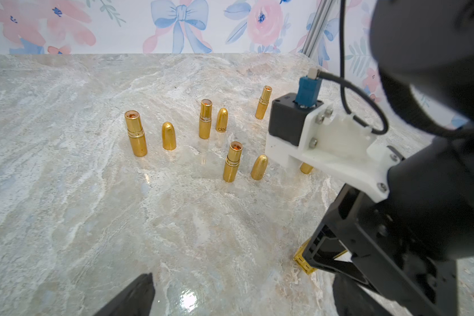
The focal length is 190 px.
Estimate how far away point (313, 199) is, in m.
0.295
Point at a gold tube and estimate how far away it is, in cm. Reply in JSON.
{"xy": [137, 136], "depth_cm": 24.5}
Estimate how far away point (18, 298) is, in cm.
15.6
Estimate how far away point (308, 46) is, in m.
0.740
